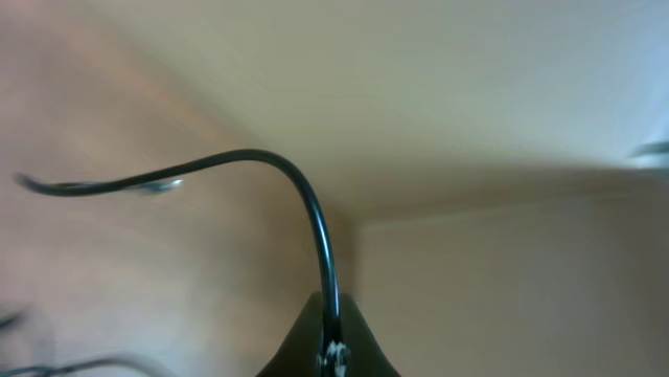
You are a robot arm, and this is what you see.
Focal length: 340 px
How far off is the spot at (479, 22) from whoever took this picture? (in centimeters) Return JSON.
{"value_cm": 44.4}

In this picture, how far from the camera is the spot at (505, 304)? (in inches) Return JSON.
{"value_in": 31.8}

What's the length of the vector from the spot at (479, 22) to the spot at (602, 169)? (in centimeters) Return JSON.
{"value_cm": 51.8}

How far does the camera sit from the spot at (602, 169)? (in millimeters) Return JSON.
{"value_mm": 731}

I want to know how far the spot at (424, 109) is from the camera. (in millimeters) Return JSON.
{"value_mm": 600}

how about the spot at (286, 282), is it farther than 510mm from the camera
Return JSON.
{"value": true}

